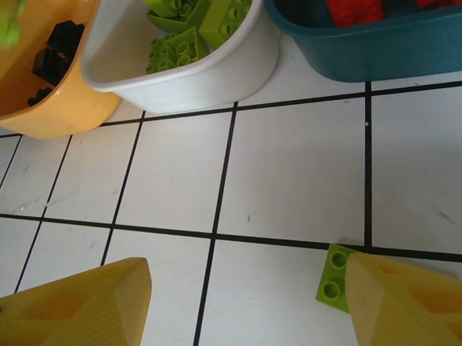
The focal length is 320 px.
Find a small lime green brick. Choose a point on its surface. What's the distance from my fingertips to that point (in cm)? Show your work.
Where the fingertips would meet: at (246, 273), depth ≈ 9.3 cm
Small lime green brick: at (334, 277), depth ≈ 16.7 cm
Forward = object depth - fingertip depth = 16.7 - 9.3 = 7.4 cm
Right of the fingertips ≈ 4.8 cm
Down from the fingertips ≈ 3.0 cm
Total distance = sqrt(forward^2 + right^2 + down^2) = sqrt(7.4^2 + 4.8^2 + 3.0^2) = 9.3 cm
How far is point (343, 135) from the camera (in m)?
0.206
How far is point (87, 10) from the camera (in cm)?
42.5
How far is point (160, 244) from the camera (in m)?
0.238
